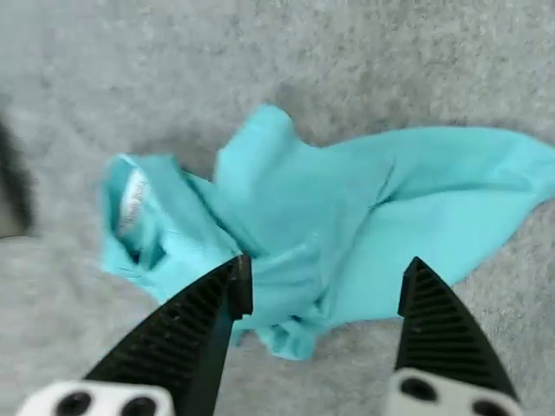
(1) Estimate the distance from the camera to the surface at (x=52, y=223). No need to be exact.
Solution: 240mm
(2) Estimate the distance from the camera to the surface at (x=232, y=59). No need to be exact.
Solution: 249mm
(3) Estimate the distance from the camera to the surface at (x=309, y=355). No need to be exact.
Solution: 264mm
(4) Estimate the distance from the camera to the surface at (x=98, y=289). No need to be exact.
Solution: 247mm
(5) Estimate the distance from the camera to the surface at (x=175, y=66). No need to be exact.
Solution: 244mm
(6) Estimate the distance from the camera to the surface at (x=253, y=321). No need to be exact.
Solution: 234mm
